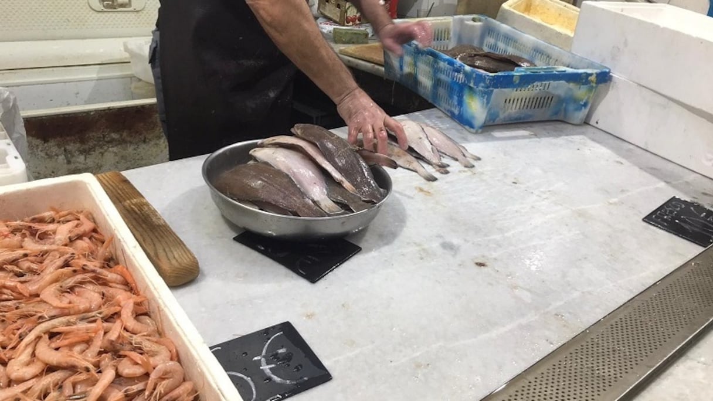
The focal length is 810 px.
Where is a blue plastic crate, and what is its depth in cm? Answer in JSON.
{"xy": [498, 89], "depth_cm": 204.6}
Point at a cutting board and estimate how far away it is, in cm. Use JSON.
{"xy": [150, 231], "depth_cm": 140.0}
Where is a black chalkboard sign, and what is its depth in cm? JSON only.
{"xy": [301, 254], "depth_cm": 144.7}
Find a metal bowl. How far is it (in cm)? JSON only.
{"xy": [284, 221], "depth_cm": 138.5}
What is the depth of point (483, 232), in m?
1.590
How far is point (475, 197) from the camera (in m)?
1.732
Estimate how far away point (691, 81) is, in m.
1.966
